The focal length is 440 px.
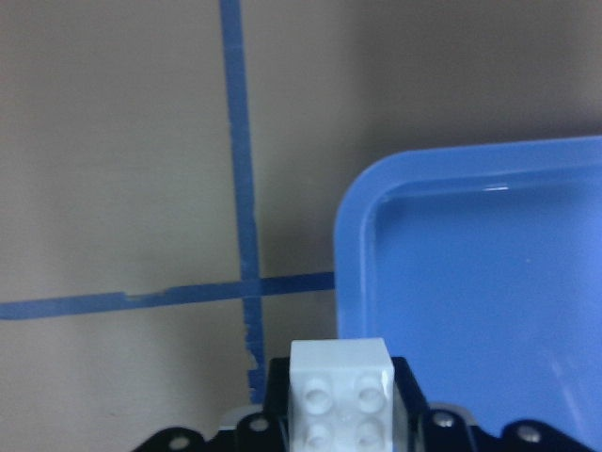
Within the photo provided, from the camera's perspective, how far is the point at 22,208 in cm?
21.6

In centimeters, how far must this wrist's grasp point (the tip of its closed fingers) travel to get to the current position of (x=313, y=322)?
7.8

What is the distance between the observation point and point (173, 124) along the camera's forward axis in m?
0.215

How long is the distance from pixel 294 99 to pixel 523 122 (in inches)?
4.75

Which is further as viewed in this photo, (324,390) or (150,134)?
(150,134)

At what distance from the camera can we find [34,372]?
231mm

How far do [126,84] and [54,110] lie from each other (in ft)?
0.122

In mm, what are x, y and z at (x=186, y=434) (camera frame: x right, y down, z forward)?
(-29, 51, 107)

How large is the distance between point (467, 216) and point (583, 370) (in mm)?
119

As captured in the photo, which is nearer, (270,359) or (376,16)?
(376,16)

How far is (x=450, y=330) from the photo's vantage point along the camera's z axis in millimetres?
244

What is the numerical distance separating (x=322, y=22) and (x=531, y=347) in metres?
0.211

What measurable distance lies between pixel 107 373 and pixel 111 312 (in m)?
0.035

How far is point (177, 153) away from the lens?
0.218 m

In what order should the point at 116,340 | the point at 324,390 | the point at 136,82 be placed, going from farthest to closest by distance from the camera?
the point at 116,340, the point at 136,82, the point at 324,390

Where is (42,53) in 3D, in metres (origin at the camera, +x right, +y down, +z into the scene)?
(-0.123, -0.082, 0.205)

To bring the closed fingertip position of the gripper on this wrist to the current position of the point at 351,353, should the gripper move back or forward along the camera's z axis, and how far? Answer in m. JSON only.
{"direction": "back", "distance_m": 0.020}

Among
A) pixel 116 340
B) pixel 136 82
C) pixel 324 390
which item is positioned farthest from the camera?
pixel 116 340

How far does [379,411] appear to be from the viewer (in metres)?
0.134

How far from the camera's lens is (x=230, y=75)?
214 mm

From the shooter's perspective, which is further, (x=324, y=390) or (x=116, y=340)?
(x=116, y=340)

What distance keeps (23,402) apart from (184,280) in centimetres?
11.0

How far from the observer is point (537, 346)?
250 mm

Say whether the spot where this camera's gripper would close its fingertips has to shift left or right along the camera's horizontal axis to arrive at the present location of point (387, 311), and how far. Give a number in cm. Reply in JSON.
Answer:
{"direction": "right", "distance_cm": 3.3}

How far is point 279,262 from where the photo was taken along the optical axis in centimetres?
23.1

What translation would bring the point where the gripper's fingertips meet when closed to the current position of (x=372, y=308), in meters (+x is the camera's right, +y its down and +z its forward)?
(0.025, -0.014, 0.075)

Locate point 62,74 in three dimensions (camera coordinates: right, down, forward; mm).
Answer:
(-115, -73, 207)
